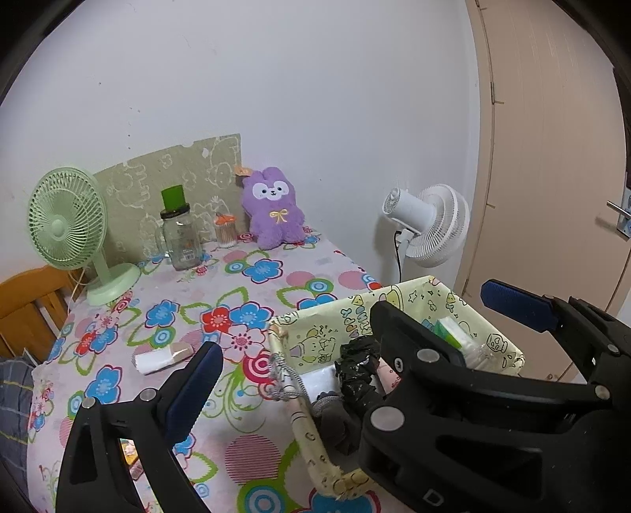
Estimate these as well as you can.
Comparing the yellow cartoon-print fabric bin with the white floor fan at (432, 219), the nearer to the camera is the yellow cartoon-print fabric bin.
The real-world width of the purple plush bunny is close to one hundred nineteen millimetres.
